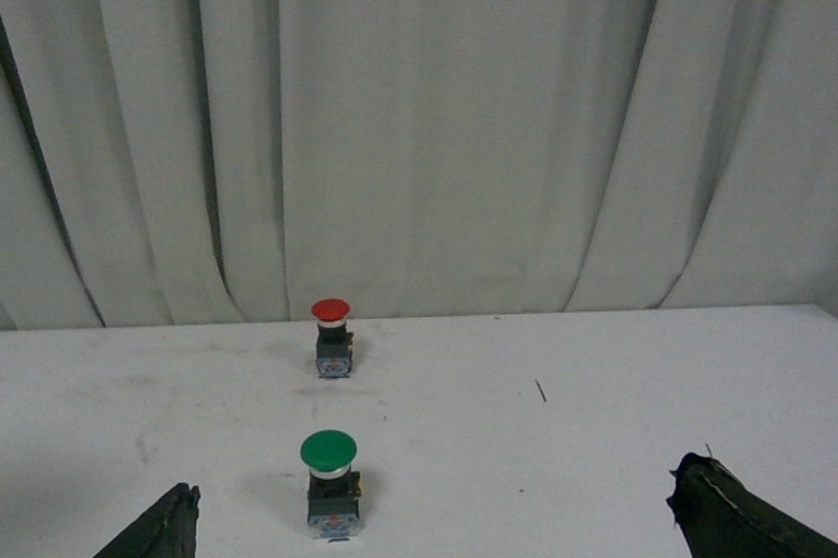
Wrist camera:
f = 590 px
Question: Fingertips: closer than 430 millimeters to the green-capped switch near (328,483)?
1. No 2. Yes
Answer: 2

